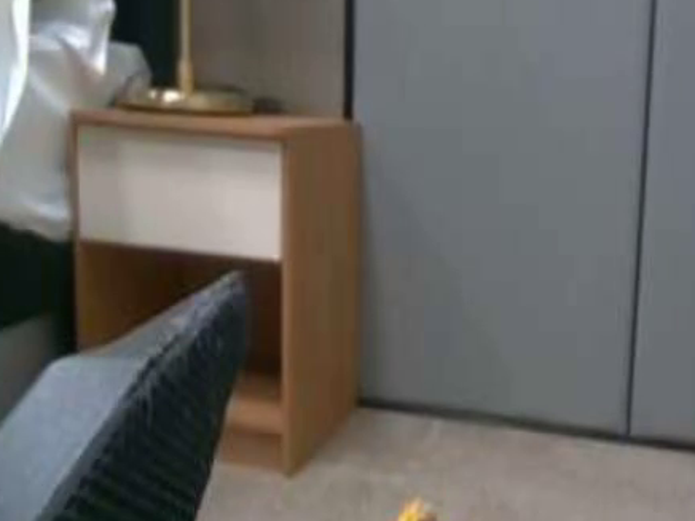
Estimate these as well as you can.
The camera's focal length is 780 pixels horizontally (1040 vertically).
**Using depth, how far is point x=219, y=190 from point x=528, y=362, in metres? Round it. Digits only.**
0.6

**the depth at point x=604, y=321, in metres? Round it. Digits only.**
1.3

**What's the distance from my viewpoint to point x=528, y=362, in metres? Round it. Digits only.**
1.4

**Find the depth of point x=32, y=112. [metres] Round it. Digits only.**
1.2

